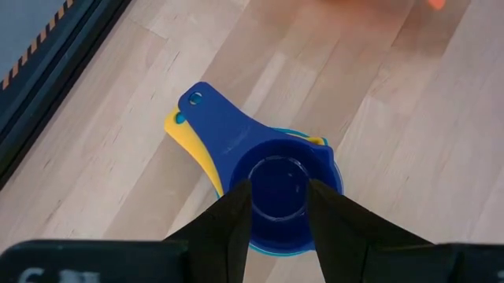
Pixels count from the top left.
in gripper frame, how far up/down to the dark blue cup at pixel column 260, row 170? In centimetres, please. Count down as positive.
2.6
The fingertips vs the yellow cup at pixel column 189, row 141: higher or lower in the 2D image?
Lower.
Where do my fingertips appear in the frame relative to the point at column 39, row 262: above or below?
Above.
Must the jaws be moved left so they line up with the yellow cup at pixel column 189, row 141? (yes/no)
Yes.
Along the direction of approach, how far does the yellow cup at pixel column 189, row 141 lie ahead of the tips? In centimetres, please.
7.5
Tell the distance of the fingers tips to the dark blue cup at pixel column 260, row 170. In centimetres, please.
7.7
